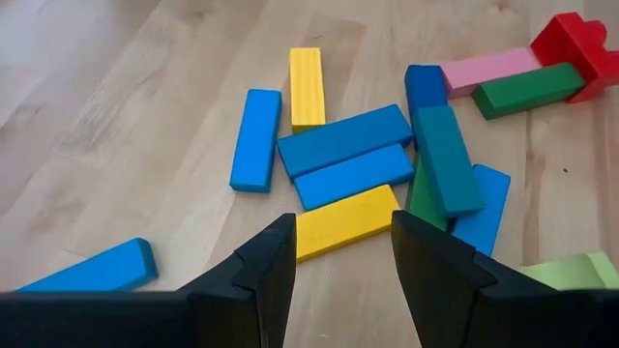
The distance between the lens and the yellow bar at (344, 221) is 188 mm.
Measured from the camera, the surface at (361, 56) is 261 mm away.
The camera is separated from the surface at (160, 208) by 205 mm.
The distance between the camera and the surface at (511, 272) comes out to 65 mm.
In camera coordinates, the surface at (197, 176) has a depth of 215 mm.
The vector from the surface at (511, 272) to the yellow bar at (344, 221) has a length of 125 mm.
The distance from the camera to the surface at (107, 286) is 171 mm.
